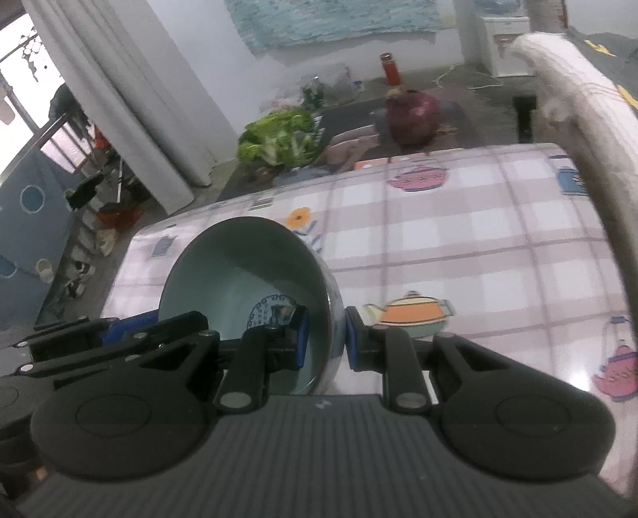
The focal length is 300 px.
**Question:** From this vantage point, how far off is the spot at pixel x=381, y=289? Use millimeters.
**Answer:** about 279 millimeters

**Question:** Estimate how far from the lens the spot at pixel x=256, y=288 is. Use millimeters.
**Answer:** about 183 millimeters

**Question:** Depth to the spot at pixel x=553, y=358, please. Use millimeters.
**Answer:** about 170 millimeters

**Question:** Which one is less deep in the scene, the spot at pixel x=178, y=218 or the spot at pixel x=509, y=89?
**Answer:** the spot at pixel x=178, y=218

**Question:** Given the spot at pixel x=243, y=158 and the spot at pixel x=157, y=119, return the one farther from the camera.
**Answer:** the spot at pixel x=157, y=119

